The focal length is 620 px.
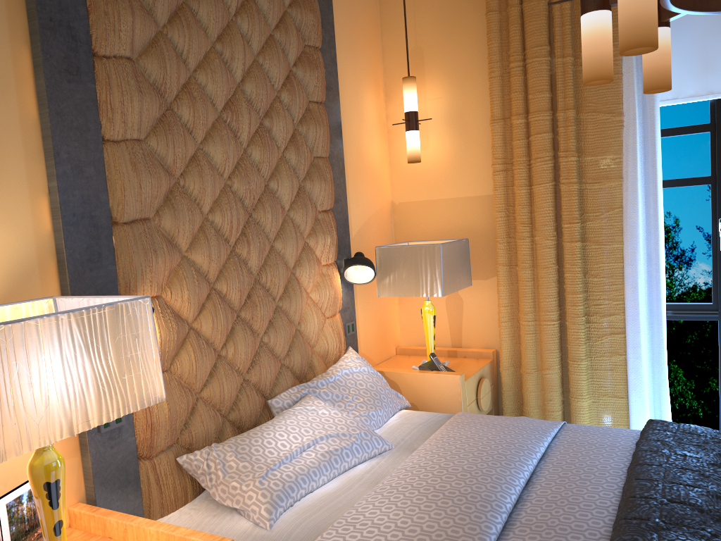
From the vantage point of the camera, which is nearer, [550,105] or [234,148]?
[234,148]

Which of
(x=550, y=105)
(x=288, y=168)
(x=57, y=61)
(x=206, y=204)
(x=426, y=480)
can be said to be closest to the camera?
(x=57, y=61)

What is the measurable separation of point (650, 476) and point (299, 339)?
170 centimetres

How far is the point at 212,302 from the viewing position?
2.63 m

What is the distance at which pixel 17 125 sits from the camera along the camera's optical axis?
1.99m

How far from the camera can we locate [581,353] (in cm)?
363

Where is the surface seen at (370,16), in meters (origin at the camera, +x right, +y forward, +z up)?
(0.06, 4.10, 1.75)

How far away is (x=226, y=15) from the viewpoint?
273 centimetres

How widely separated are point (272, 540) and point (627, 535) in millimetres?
1134

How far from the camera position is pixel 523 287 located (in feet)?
12.3

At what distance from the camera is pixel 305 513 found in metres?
2.31

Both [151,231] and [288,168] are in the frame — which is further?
[288,168]

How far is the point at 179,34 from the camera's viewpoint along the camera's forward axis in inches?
97.5

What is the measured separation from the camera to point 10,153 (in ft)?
6.44

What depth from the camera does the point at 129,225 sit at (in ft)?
7.44

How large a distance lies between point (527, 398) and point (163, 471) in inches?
89.8

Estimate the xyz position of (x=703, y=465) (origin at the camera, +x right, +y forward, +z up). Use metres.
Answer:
(1.26, 2.30, -0.67)

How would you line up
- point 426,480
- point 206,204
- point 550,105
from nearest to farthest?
point 426,480
point 206,204
point 550,105

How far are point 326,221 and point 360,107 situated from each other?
97 centimetres

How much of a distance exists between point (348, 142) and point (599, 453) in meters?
2.26

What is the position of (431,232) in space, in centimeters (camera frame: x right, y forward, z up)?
(48, 422, 35)

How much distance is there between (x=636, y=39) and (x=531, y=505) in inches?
60.8

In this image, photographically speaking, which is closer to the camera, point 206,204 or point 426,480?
point 426,480
